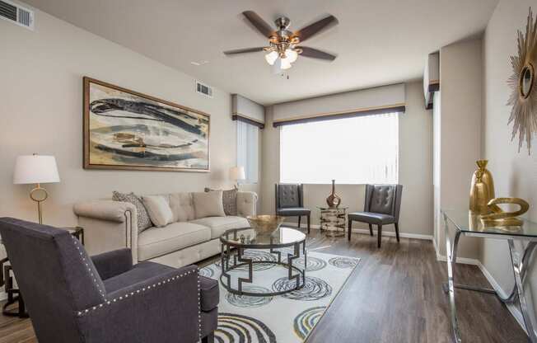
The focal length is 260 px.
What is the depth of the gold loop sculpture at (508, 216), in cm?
175.4
